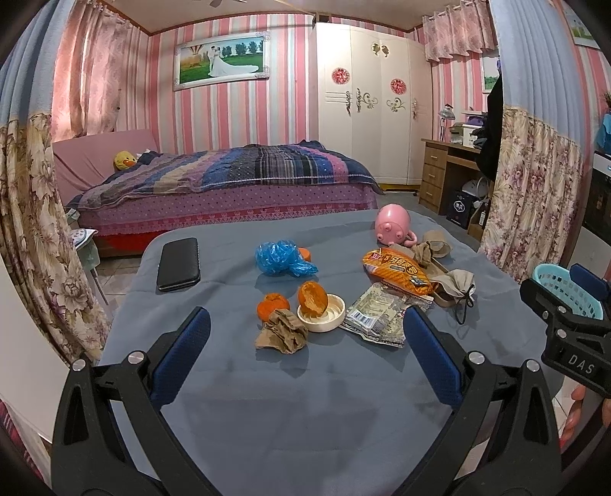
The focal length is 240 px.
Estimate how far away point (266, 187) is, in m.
1.28
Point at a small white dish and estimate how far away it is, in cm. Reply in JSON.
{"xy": [334, 316], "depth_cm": 29.1}
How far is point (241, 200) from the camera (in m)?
1.28
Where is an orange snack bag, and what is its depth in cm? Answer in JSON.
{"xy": [387, 264], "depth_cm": 36.1}
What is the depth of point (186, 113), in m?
2.59
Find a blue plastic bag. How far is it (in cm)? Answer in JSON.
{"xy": [278, 257], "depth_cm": 36.2}
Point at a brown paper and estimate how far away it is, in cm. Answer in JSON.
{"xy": [285, 333], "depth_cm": 24.5}
